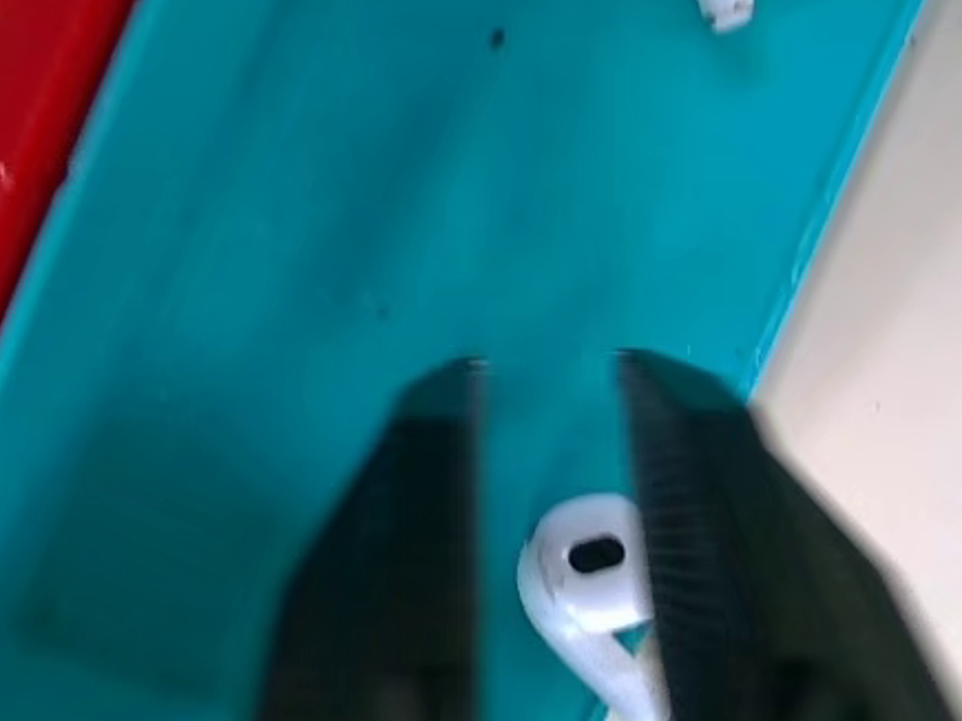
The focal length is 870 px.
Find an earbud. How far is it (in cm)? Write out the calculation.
Pixel: (582, 573)
Endpoints: (571, 500), (599, 697)
Span in pixels = √((599 - 571)² + (697 - 500)²) = 199 px
Physical span ≈ 2.6 cm
Distance from the camera = focal length × physical span / span in pixels = 870 × 2.6 / 199 = 11.4 cm
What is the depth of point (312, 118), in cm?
11.2
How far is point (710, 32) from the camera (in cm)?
12.5
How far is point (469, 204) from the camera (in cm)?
12.1
